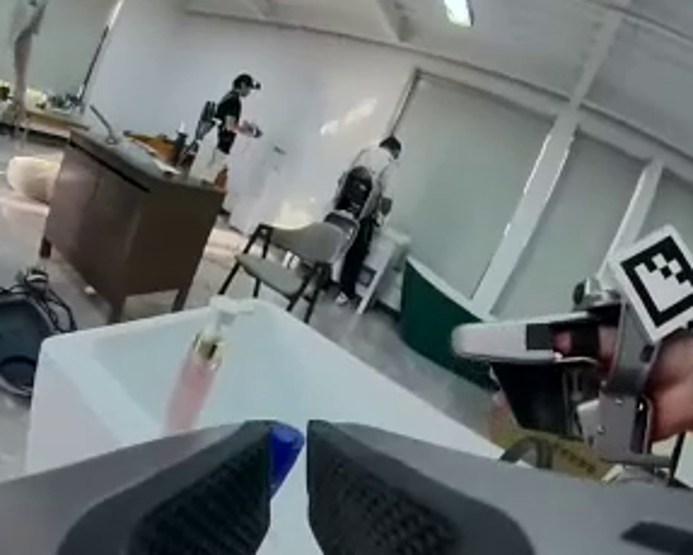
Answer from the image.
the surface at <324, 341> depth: 114.7 cm.
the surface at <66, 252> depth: 151.5 cm.
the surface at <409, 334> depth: 338.0 cm.
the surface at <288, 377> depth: 112.0 cm.
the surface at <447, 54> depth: 344.6 cm.
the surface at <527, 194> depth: 354.9 cm.
